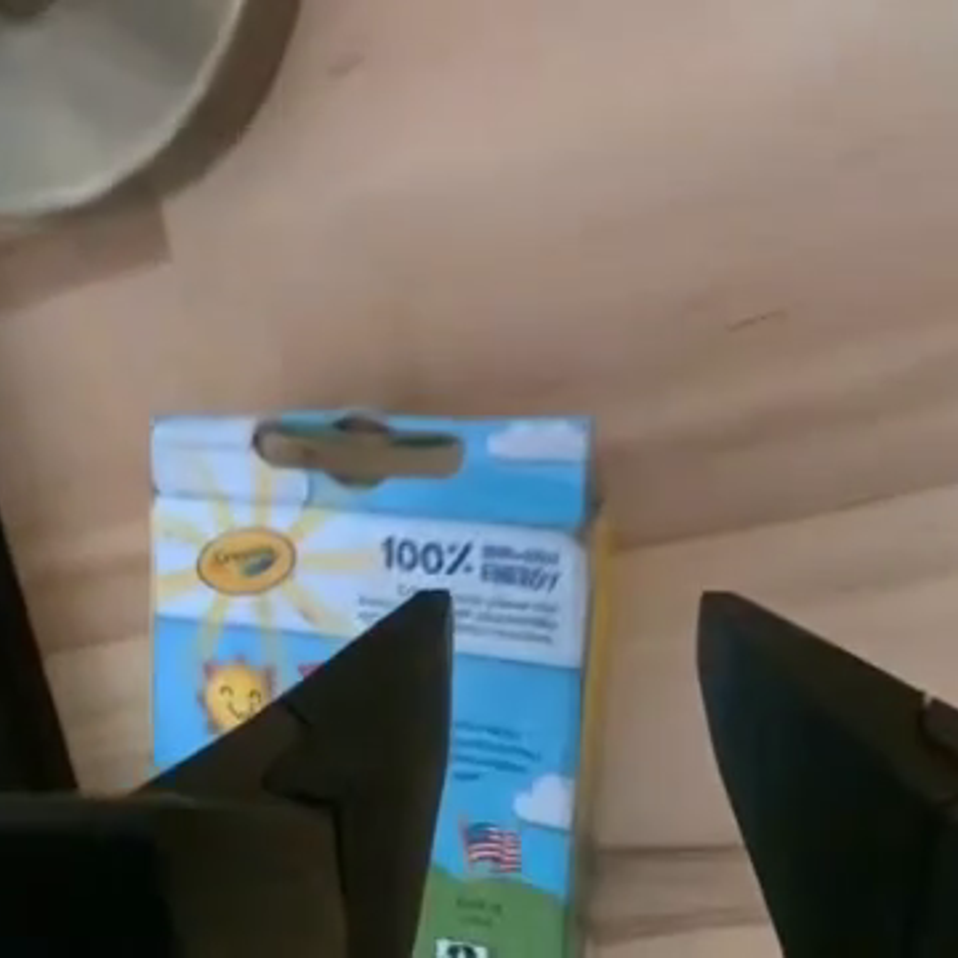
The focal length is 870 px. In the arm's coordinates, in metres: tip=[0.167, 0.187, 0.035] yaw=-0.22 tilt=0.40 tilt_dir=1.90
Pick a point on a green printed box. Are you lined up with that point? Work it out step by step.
Green printed box: at (509, 722)
Spot straight below the gripper: (595, 619)
Offset right in the image ≈ -0.013 m
Offset up in the image ≈ -0.015 m
Image right, in the arm's axes = (cos(yaw), sin(yaw)) = (cos(-0.22), sin(-0.22)) = (0.976, -0.218)
Image up, in the arm's axes = (-sin(yaw), cos(yaw)) = (0.218, 0.976)
Move = offset right × image right + offset up × image up = -0.013 × (0.976, -0.218) + (-0.015) × (0.218, 0.976) = (-0.016, -0.012) m
New position = tip + move = (0.167, 0.187) + (-0.016, -0.012) = (0.151, 0.175) m
Distance to move = √((-0.016)² + (-0.012)²) = 0.02000 m
Lined up (within 0.02 m)? 0.02000 ≥ 0.02, so no
